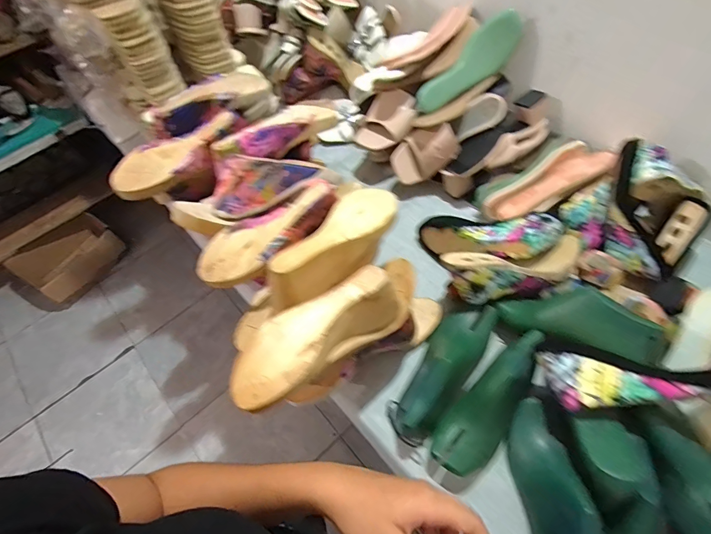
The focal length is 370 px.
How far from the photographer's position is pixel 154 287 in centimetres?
168.6

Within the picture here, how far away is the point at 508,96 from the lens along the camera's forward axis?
0.761 meters

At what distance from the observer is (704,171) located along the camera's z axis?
0.653 metres

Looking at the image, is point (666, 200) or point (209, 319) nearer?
point (666, 200)

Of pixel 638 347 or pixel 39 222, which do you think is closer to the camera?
pixel 638 347

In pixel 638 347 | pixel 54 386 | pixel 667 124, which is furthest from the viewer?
pixel 54 386

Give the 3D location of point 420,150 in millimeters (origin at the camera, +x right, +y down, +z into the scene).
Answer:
(128, -229, 728)

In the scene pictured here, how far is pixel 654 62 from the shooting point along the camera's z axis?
635 millimetres

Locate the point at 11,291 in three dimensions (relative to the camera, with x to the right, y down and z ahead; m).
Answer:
(-1.657, 0.119, 1.740)

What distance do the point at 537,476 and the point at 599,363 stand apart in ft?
0.561

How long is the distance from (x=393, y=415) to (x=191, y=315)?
1.279 metres

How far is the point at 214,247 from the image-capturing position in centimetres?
49.0

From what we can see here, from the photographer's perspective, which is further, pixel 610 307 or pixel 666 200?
pixel 666 200

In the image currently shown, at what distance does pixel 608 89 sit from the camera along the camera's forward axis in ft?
2.249

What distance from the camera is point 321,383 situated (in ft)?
1.609

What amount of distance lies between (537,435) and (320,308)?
1.137 ft

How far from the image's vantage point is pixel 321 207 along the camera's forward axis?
0.511 m

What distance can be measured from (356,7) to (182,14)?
430mm

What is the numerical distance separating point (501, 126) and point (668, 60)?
0.275 meters

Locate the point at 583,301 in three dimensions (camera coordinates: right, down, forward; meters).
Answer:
(0.324, 0.049, 0.521)

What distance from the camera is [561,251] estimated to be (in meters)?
0.603

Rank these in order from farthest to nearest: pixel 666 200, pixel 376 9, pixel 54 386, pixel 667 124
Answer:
pixel 54 386 > pixel 376 9 > pixel 667 124 > pixel 666 200

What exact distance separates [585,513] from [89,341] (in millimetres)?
1816
